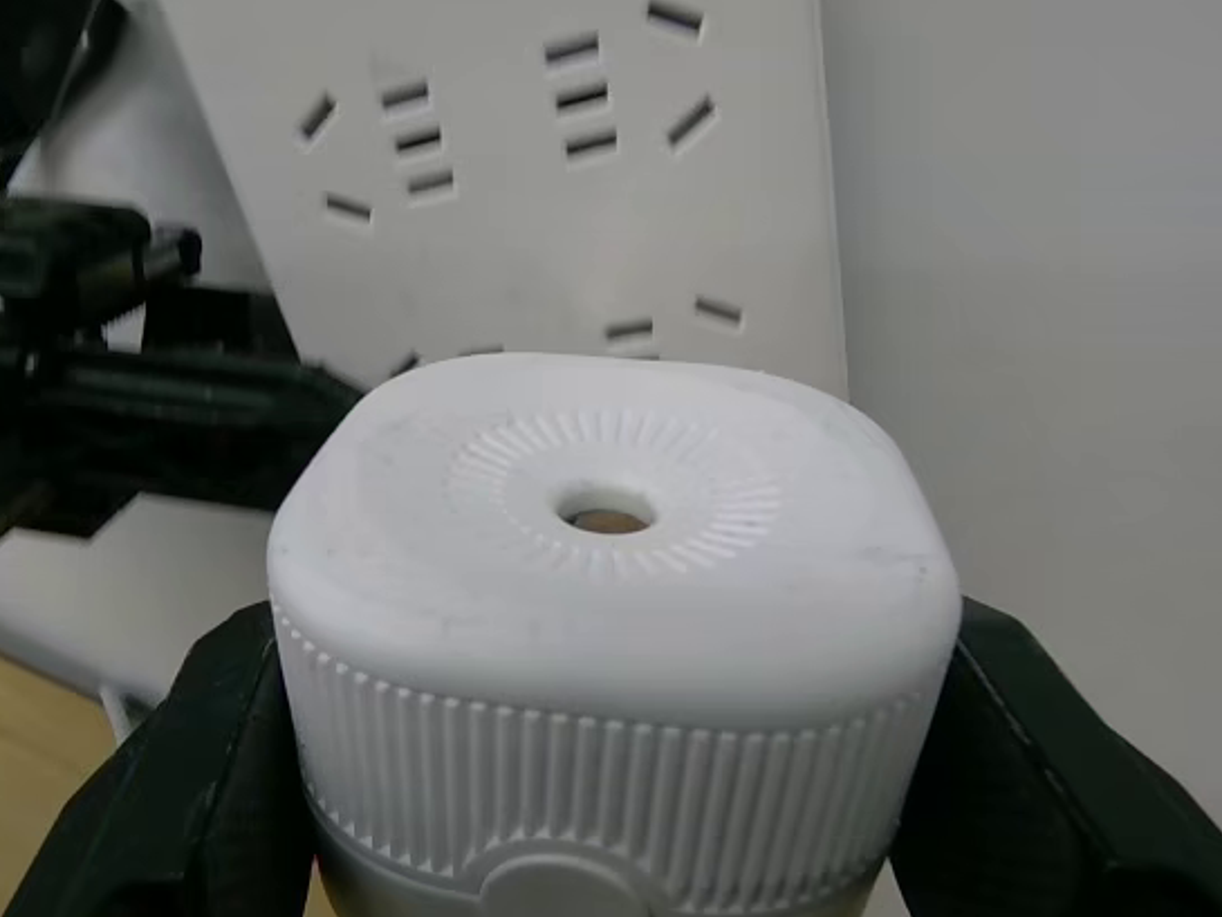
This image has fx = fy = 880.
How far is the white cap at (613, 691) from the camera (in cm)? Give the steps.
True span ≈ 4.9 cm
Opposite edges: (283, 660), (926, 722)
Span in the image = sqrt((926 - 283)^2 + (722 - 660)^2) = 646 px
Distance = focal length * true span / span in the image = 880 * 4.9 / 646 = 6.7 cm
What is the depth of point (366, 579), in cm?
6.5
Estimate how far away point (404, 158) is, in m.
0.138
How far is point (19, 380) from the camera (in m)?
0.145
